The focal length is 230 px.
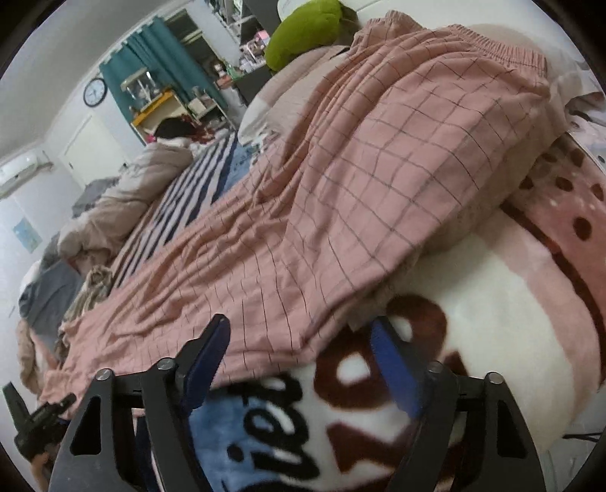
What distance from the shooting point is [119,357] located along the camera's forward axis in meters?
0.225

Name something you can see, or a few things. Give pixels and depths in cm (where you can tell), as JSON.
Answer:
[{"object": "pants", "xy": [360, 189], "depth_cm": 12.4}, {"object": "elastic waistband", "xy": [473, 38]}]

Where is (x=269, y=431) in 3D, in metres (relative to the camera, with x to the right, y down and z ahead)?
(-0.017, 0.102, 0.109)

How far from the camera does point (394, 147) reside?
0.106m

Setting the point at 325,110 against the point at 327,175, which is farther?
the point at 325,110

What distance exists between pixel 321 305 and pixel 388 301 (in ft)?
0.120

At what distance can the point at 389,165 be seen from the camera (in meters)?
0.108

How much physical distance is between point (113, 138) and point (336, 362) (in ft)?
11.811

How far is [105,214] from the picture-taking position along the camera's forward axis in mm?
689

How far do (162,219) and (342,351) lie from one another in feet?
2.255

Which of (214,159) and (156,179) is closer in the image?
(214,159)

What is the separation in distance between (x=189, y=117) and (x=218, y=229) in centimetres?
223.8

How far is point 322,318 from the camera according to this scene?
0.379 ft

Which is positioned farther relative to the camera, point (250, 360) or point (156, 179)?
point (156, 179)

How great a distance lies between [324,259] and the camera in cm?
14.0

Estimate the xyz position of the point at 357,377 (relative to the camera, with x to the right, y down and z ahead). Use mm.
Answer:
(31, 61, 106)

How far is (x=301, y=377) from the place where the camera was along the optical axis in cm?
12.4

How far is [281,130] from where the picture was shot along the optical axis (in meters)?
0.500
